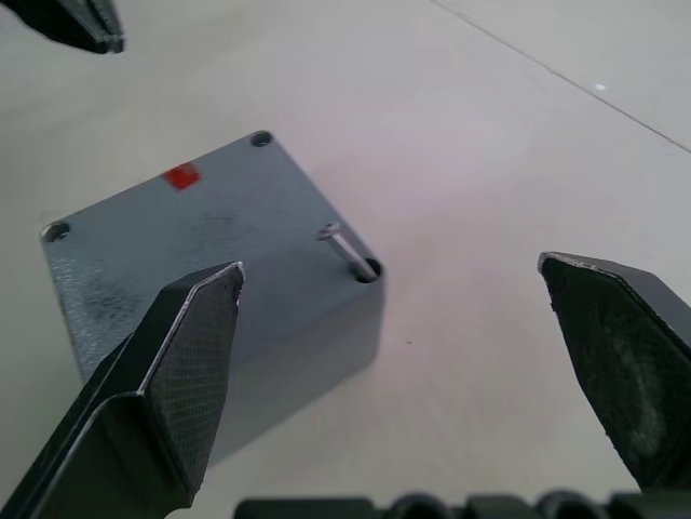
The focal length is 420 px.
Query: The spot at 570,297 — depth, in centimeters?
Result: That's 8.7 cm.
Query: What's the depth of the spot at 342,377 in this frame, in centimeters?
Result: Roughly 15.1 cm.
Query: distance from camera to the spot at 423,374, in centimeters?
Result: Around 15.0 cm.
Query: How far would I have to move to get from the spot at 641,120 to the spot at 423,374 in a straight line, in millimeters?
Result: Somewhere around 201 mm.
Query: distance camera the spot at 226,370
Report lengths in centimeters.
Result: 8.6 cm.
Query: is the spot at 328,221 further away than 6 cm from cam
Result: Yes
